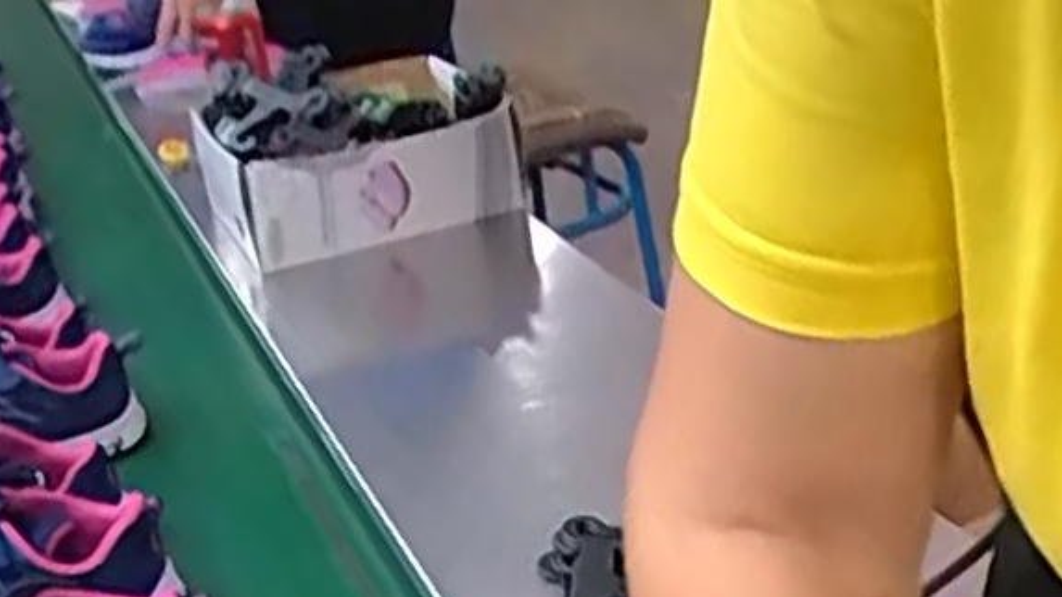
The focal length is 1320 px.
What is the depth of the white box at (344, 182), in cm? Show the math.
Endpoints: (209, 205), (517, 130)
Physical size ≈ 25.8 cm
Apparent size = √((517 − 209)² + (205 − 130)²) = 317 px
Distance from the camera = focal length × physical size / apparent size = 1320 × 25.8 / 317 = 107.4 cm
